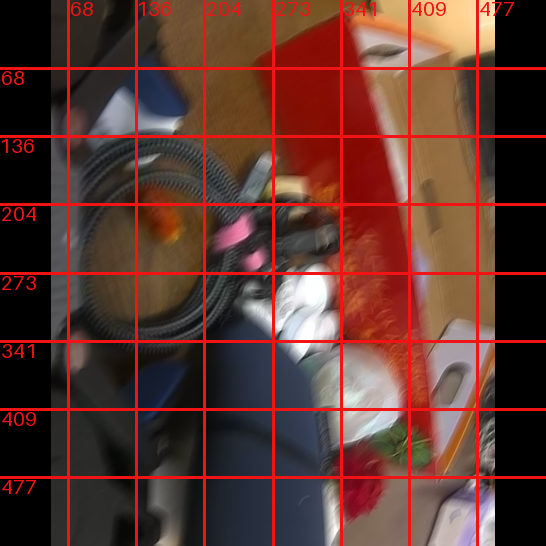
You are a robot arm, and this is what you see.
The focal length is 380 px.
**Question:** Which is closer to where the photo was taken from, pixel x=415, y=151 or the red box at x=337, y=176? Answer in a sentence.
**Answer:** It looks like the red box at x=337, y=176 is nearer.

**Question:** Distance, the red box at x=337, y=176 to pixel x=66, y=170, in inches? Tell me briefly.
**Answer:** ~6.6 inches

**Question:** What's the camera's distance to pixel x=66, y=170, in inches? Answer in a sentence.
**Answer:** That's 2.2 inches.

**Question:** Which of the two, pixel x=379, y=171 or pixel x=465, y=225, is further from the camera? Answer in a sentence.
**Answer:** It's pixel x=465, y=225.

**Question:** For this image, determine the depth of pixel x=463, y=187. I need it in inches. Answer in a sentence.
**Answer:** That's 14.4 inches.

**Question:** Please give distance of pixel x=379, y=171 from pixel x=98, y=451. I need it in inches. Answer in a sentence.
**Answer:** I'd say 6.8 inches.

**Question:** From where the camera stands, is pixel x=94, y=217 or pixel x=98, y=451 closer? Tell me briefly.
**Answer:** Pixel x=98, y=451, it seems.

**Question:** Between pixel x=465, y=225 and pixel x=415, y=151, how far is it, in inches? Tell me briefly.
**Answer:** Estimated: 3.9 inches.

